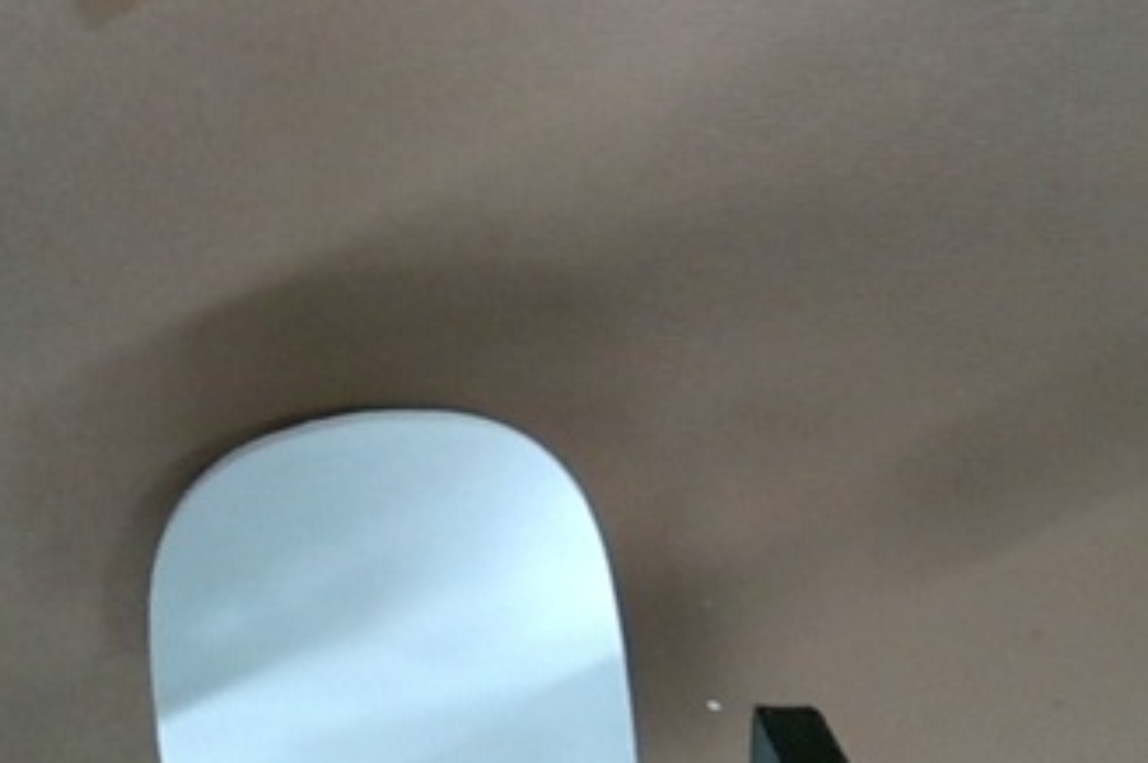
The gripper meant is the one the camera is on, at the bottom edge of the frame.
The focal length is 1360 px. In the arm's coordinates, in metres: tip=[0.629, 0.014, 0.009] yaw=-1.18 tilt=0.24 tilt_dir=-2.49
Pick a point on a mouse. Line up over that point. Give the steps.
Mouse: pixel (386, 638)
Where the gripper would land: (355, 700)
Gap right in the picture ≈ 0.004 m
Gap up in the picture ≈ 0.008 m
Picture right, in the arm's axes = (cos(yaw), sin(yaw)) = (cos(-1.18), sin(-1.18)) = (0.381, -0.925)
Picture up, in the arm's axes = (-sin(yaw), cos(yaw)) = (0.925, 0.381)
Move = gap right · picture right + gap up · picture up = 0.004 · (0.381, -0.925) + 0.008 · (0.925, 0.381) = (0.009, -0.001) m
Target = tip + move = (0.629, 0.014) + (0.009, -0.001) = (0.638, 0.013) m
Length of the move = √(0.009² + (-0.001)²) = 0.009 m
Lined up before moving (within 0.02 m)? 0.009 < 0.02, so yes
